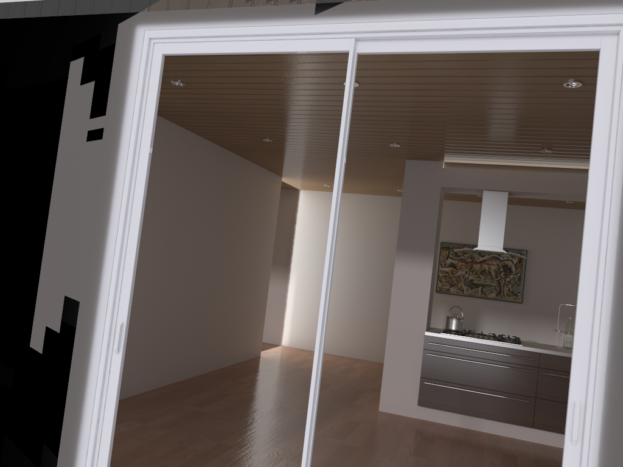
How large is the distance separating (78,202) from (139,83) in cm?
72

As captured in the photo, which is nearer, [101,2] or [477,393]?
[101,2]

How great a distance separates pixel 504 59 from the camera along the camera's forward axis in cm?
295

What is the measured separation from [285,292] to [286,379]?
2.75 m

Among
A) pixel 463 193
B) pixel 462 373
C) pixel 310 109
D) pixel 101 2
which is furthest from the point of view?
pixel 463 193

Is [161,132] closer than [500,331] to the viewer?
Yes

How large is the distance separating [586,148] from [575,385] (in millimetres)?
3033

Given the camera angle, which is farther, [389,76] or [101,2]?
[389,76]

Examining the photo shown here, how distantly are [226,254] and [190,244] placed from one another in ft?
2.78

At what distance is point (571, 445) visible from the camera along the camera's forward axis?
2.11m

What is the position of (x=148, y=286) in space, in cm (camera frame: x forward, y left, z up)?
(527, 159, -51)

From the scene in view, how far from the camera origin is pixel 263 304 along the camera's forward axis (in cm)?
796

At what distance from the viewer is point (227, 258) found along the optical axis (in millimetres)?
6755

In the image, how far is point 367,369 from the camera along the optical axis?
26.2 ft

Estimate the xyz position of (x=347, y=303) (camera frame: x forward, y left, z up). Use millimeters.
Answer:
(8928, -599, -1163)

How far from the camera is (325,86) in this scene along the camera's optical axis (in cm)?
375

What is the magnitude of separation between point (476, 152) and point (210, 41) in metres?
3.20

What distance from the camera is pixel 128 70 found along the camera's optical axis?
287cm

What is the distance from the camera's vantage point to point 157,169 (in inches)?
206

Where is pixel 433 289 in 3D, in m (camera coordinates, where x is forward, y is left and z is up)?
(5.95, -1.35, -0.62)

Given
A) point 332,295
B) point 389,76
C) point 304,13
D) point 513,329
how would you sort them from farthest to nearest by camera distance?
point 332,295, point 513,329, point 389,76, point 304,13

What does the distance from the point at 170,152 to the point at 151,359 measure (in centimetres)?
209

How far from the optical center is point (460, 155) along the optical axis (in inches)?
211
